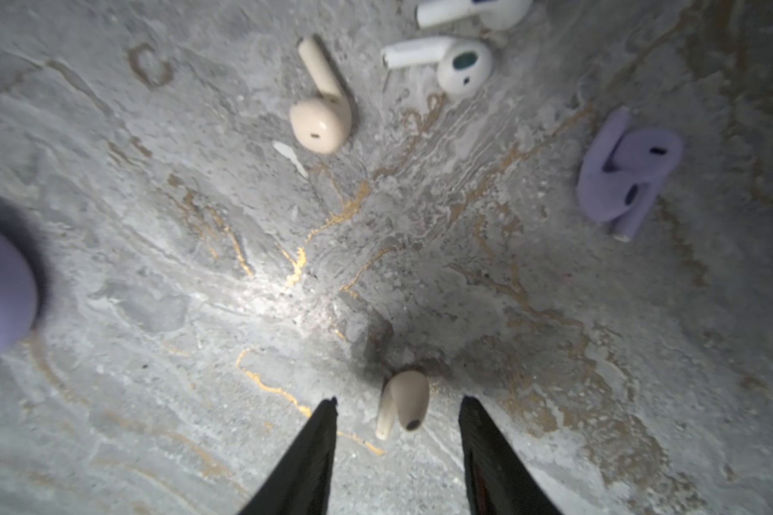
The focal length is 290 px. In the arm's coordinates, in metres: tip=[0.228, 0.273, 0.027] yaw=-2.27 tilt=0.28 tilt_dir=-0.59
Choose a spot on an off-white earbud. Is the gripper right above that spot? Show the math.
Off-white earbud: at (405, 396)
Spot straight below the gripper: (396, 399)
Gap right in the picture ≈ 0.003 m
Gap up in the picture ≈ 0.000 m
Picture right, in the arm's axes = (cos(yaw), sin(yaw)) = (cos(-2.27), sin(-2.27)) = (-0.644, -0.765)
Picture up, in the arm's axes = (-sin(yaw), cos(yaw)) = (0.765, -0.644)
Move = gap right × picture right + gap up × picture up = 0.003 × (-0.644, -0.765) + 0.000 × (0.765, -0.644) = (-0.002, -0.002) m
New position = tip + move = (0.228, 0.273) + (-0.002, -0.002) = (0.226, 0.271) m
Length of the move = √((-0.002)² + (-0.002)²) = 0.003 m
Lined up (within 0.02 m)? 0.003 < 0.02, so yes
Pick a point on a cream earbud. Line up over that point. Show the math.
Cream earbud: at (320, 121)
Spot straight below the gripper: (396, 399)
Gap right in the picture ≈ -0.022 m
Gap up in the picture ≈ 0.085 m
Picture right, in the arm's axes = (cos(yaw), sin(yaw)) = (cos(-2.27), sin(-2.27)) = (-0.644, -0.765)
Picture up, in the arm's axes = (-sin(yaw), cos(yaw)) = (0.765, -0.644)
Move = gap right × picture right + gap up × picture up = -0.022 × (-0.644, -0.765) + 0.085 × (0.765, -0.644) = (0.079, -0.038) m
New position = tip + move = (0.228, 0.273) + (0.079, -0.038) = (0.307, 0.235) m
Length of the move = √(0.079² + (-0.038)²) = 0.088 m
Lined up before the move (within 0.02 m)? 0.088 ≥ 0.02, so no
